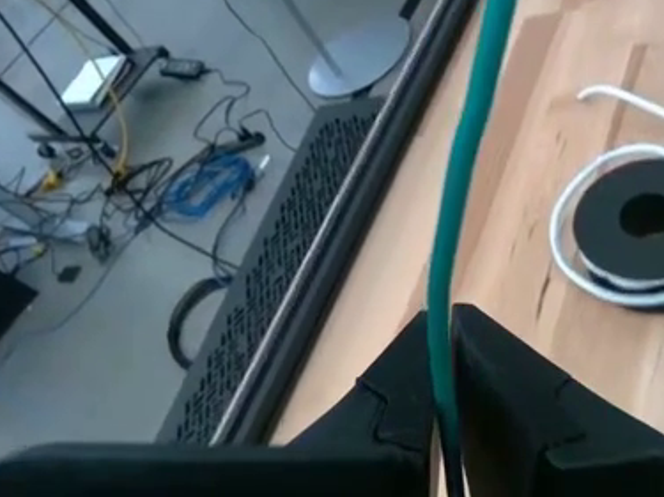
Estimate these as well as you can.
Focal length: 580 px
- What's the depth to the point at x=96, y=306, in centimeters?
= 196
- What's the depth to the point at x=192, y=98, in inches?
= 97
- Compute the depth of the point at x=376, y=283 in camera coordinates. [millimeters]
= 353
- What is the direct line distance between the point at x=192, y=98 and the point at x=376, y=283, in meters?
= 2.29
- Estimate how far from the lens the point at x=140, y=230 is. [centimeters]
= 208
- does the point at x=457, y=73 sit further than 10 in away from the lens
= yes
